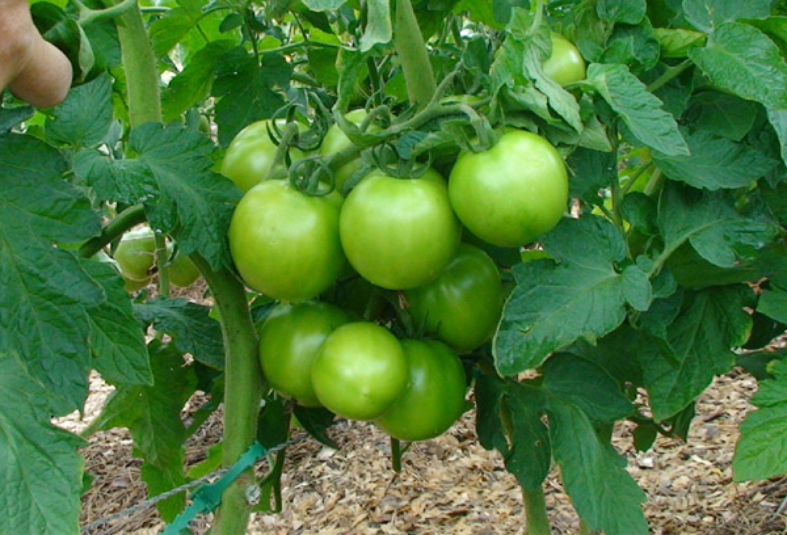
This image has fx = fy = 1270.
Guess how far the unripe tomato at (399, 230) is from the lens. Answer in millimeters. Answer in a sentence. It's roughly 706 millimeters from the lens.
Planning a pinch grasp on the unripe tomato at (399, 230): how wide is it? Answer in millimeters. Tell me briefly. Roughly 67 millimeters.
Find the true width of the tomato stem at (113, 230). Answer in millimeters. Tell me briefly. 11 millimeters or so.
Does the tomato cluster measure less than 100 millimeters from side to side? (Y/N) N
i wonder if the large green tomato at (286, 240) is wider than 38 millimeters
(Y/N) Y
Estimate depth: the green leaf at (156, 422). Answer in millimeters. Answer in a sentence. It's roughly 942 millimeters from the lens.
